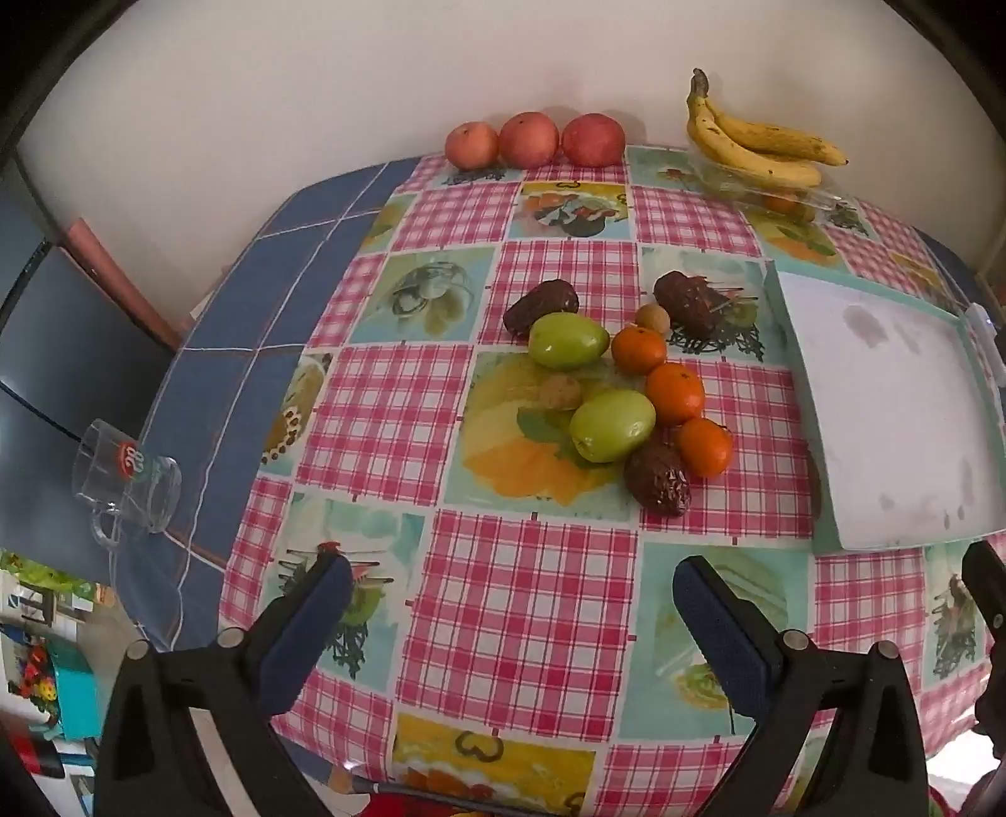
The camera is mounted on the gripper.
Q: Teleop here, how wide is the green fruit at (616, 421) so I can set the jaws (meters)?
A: 0.051
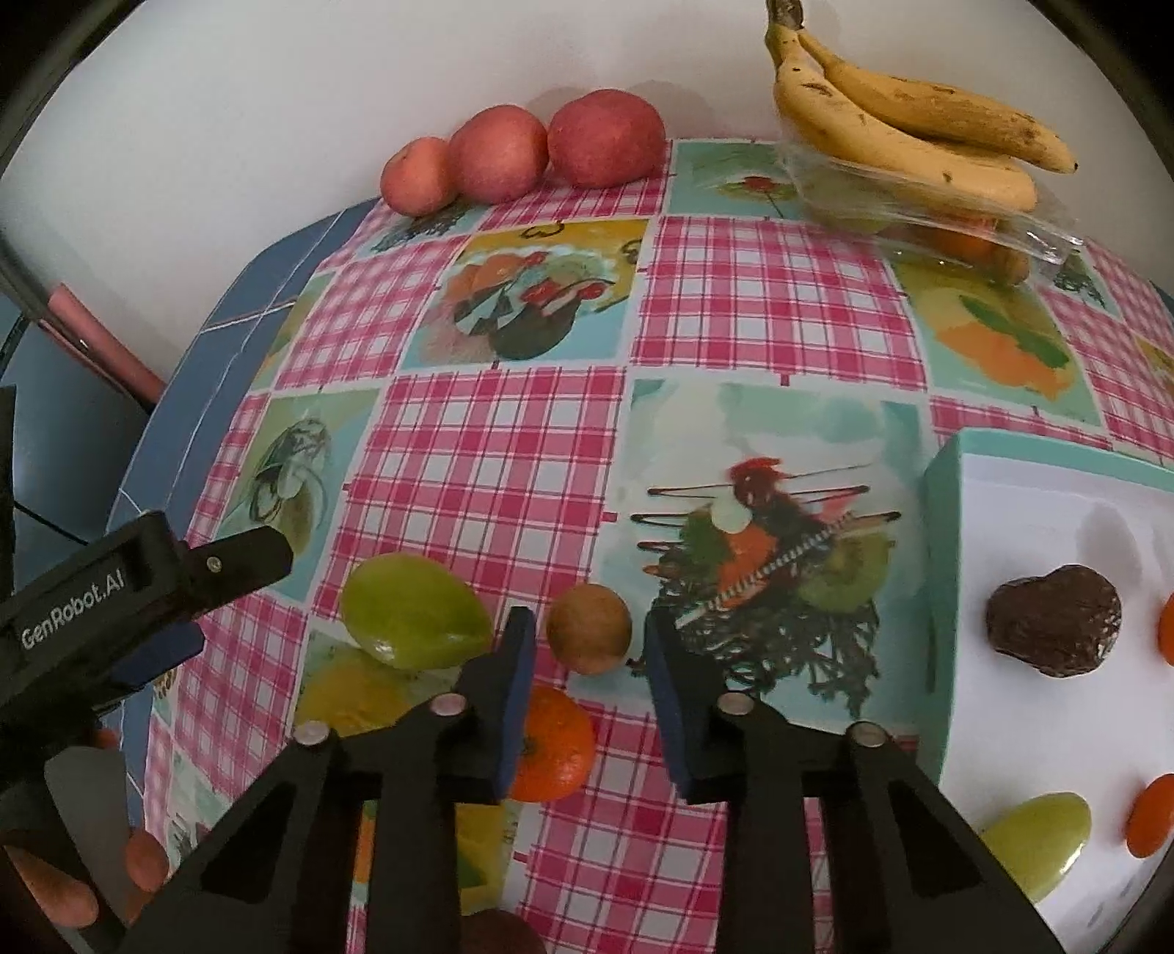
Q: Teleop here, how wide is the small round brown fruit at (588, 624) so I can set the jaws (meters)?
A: 0.025
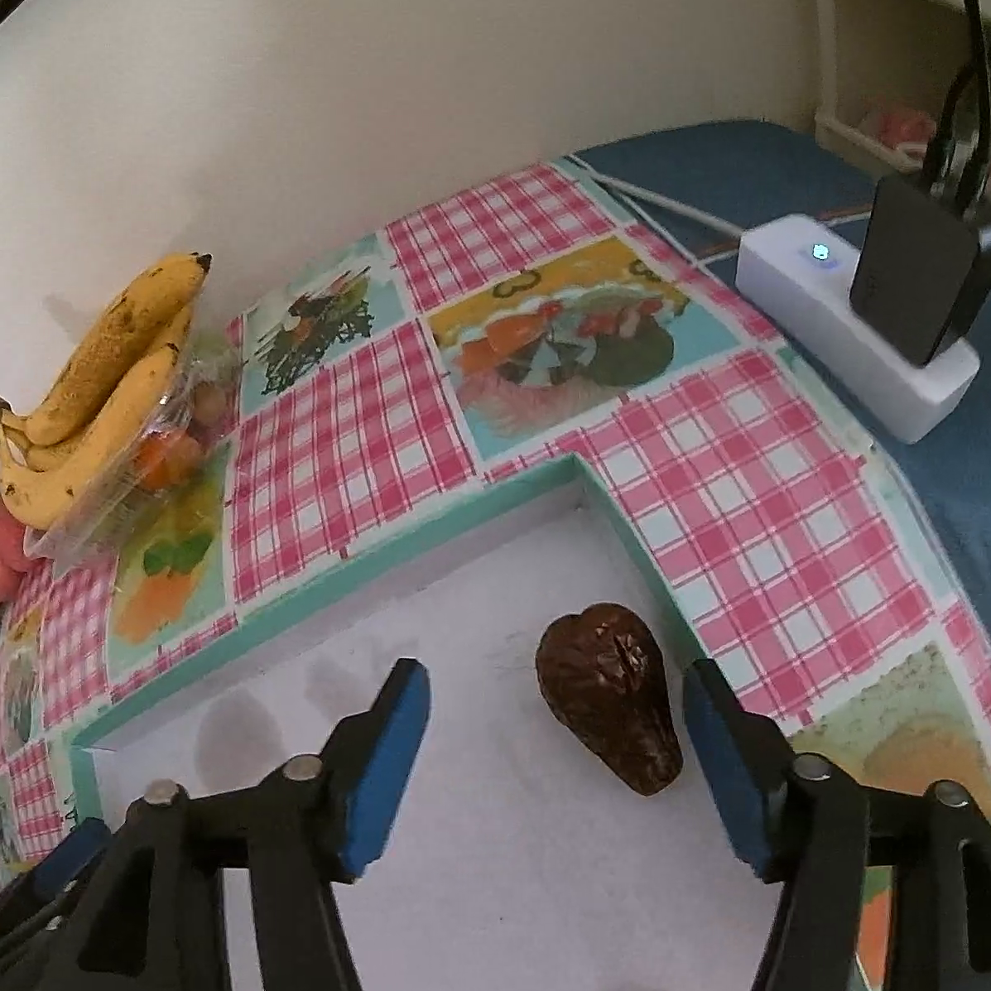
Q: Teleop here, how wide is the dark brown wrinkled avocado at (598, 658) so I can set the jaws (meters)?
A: 0.030
